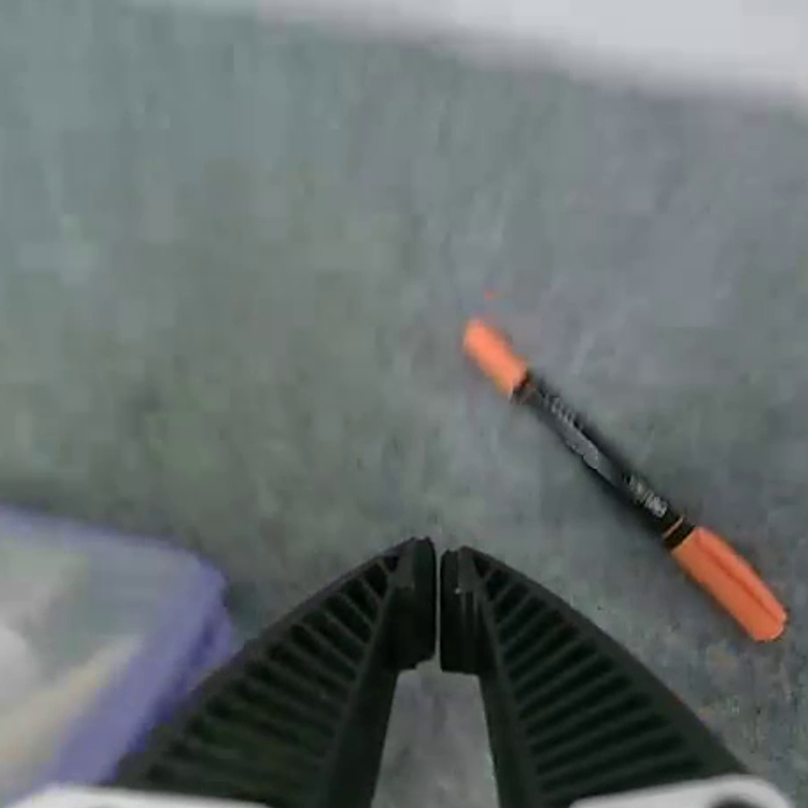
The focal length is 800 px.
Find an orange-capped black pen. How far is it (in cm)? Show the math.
Pixel: (626, 481)
Edge pixels: (469, 322), (782, 634)
Span in the image = √((782 - 469)² + (634 - 322)²) = 442 px
Actual span ≈ 13.8 cm
Depth = focal length · actual span / span in the image = 800 · 13.8 / 442 = 25.0 cm
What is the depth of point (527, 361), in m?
0.26
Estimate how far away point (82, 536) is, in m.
0.23
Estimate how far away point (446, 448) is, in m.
0.25
